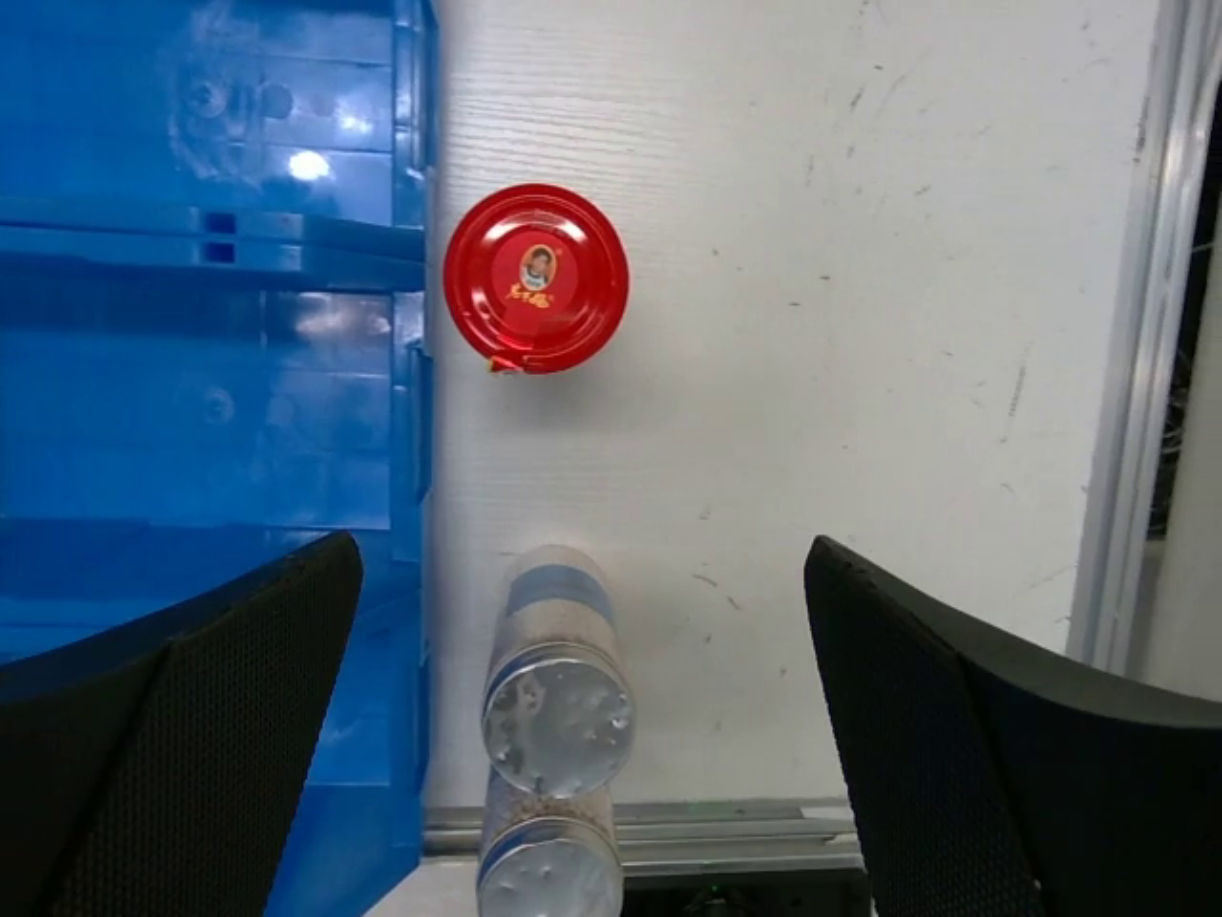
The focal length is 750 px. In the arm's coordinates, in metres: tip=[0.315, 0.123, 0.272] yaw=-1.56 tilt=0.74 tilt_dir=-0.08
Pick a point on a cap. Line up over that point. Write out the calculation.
Cap: at (537, 262)
Going straight down, the gripper lands at: (560, 429)
Gap right in the picture ≈ -0.010 m
Gap up in the picture ≈ 0.071 m
Picture right, in the arm's axes = (cos(yaw), sin(yaw)) = (cos(-1.56), sin(-1.56)) = (0.011, -1.000)
Picture up, in the arm's axes = (-sin(yaw), cos(yaw)) = (1.000, 0.011)
Move = gap right · picture right + gap up · picture up = -0.010 · (0.011, -1.000) + 0.071 · (1.000, 0.011) = (0.071, 0.011) m
Target = tip + move = (0.315, 0.123) + (0.071, 0.011) = (0.386, 0.134) m
Length of the move = √(0.071² + 0.011²) = 0.072 m
Lined up to begin with (within 0.02 m)? 0.072 ≥ 0.02, so no
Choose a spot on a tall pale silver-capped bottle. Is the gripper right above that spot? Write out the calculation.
Tall pale silver-capped bottle: at (558, 698)
Going straight down, the gripper lands at: (560, 429)
Gap right in the picture ≈ -0.004 m
Gap up in the picture ≈ -0.085 m
Picture right, in the arm's axes = (cos(yaw), sin(yaw)) = (cos(-1.56), sin(-1.56)) = (0.011, -1.000)
Picture up, in the arm's axes = (-sin(yaw), cos(yaw)) = (1.000, 0.011)
Move = gap right · picture right + gap up · picture up = -0.004 · (0.011, -1.000) + (-0.085) · (1.000, 0.011) = (-0.085, 0.003) m
Target = tip + move = (0.315, 0.123) + (-0.085, 0.003) = (0.230, 0.126) m
Length of the move = √((-0.085)² + 0.003²) = 0.085 m
Lined up (within 0.02 m)? 0.085 ≥ 0.02, so no
